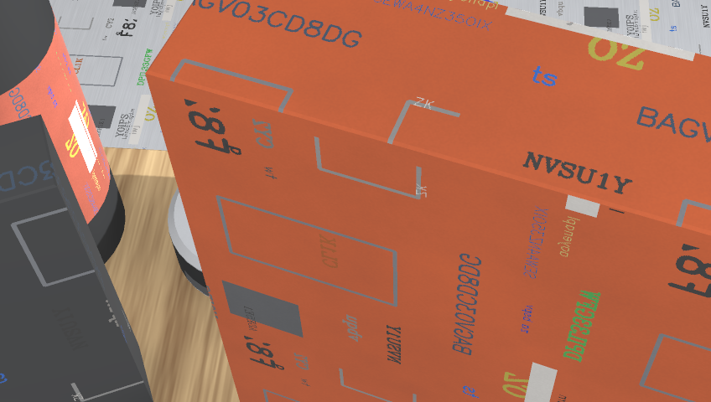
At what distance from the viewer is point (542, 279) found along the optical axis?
315 mm

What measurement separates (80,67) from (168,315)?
1.141 meters

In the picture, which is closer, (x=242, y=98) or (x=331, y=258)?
(x=242, y=98)

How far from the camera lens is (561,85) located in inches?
11.80

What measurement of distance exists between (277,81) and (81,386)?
0.267 m

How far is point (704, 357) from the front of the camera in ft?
1.035

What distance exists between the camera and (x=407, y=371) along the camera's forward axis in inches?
15.66

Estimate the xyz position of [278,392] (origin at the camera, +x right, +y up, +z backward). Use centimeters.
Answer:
(-3.2, -8.1, -46.1)

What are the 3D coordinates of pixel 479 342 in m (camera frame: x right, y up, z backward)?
(0.041, -0.047, -0.360)

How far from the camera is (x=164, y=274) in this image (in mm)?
603

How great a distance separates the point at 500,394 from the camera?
38.3 cm

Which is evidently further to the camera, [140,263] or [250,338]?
[140,263]

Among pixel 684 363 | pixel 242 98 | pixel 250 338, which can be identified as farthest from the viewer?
pixel 250 338

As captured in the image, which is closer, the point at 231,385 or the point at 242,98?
the point at 242,98

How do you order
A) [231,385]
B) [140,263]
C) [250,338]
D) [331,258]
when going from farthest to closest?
[140,263] → [231,385] → [250,338] → [331,258]

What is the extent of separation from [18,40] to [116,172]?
18.5 centimetres

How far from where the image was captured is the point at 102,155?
1.898ft

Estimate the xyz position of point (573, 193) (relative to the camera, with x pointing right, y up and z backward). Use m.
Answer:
(0.056, 0.002, -0.279)

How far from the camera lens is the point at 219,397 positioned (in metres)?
0.559

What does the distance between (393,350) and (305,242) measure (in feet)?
0.204

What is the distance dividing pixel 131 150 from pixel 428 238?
0.370 meters

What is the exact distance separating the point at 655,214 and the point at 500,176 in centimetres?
4.0

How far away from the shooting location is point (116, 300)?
0.515 m
